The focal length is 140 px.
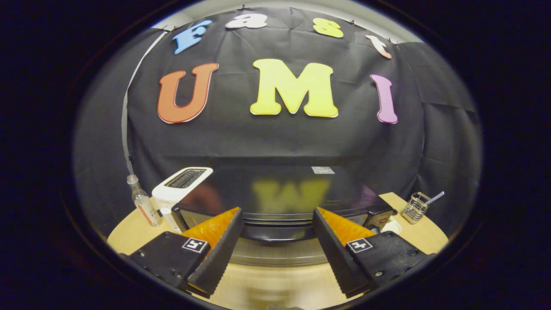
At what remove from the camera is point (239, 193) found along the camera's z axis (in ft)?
0.698

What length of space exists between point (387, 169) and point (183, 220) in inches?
33.14

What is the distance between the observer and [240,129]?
498 millimetres

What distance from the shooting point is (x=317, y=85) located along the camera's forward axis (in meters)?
0.486

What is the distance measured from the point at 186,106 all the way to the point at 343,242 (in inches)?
25.90

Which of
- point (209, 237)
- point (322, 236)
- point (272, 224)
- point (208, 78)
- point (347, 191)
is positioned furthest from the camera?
point (208, 78)

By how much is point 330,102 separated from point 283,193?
475 mm

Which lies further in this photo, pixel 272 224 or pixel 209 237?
pixel 272 224

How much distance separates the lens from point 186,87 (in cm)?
42.7

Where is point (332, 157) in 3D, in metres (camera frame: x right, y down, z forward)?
(0.218, 0.003, 0.538)

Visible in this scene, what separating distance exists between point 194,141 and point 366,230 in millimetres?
594

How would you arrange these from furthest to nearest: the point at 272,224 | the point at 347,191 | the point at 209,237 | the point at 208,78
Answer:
the point at 208,78 → the point at 347,191 → the point at 272,224 → the point at 209,237

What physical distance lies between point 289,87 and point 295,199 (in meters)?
0.483

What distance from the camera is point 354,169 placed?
0.559 m

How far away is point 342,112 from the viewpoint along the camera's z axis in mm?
508

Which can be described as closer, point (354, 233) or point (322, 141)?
point (354, 233)

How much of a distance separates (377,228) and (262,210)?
18.6 cm

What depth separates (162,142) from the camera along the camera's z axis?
1.495ft

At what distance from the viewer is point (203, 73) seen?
425 millimetres

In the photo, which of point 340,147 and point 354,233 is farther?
point 340,147

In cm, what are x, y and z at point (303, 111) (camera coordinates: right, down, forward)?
(9.2, -20.1, 50.4)

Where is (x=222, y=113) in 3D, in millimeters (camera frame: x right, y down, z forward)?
(-219, -191, 479)

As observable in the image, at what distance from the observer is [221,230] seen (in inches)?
3.63
